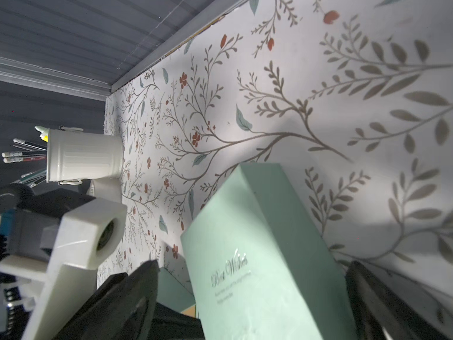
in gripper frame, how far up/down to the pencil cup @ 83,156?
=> Down by 7.4 centimetres.
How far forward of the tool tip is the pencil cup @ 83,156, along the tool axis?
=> 27.4 centimetres.
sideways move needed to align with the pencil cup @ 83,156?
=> Left by 32.5 centimetres.
